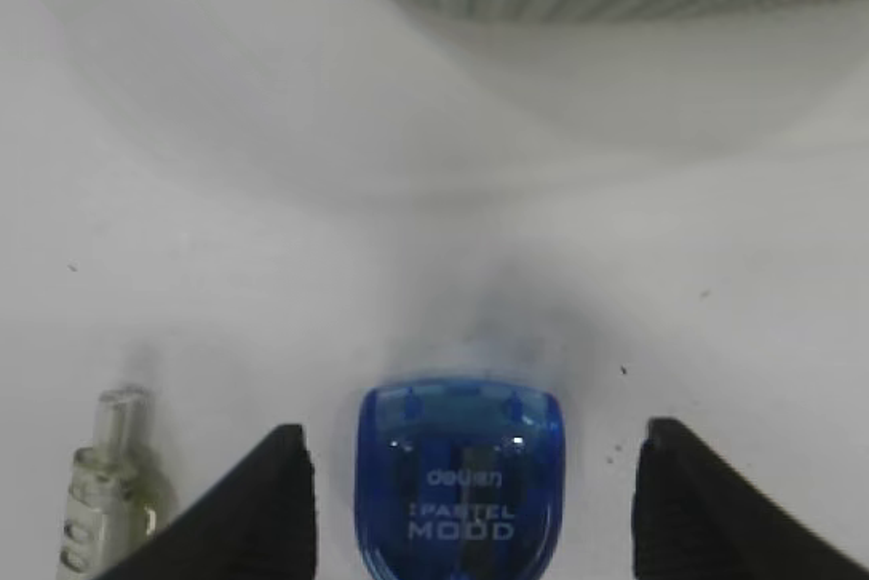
- Current distance from fingertips to the untouched blue pencil sharpener @ (459, 499) in centimetres? A rough figure will do.
- 2 centimetres.
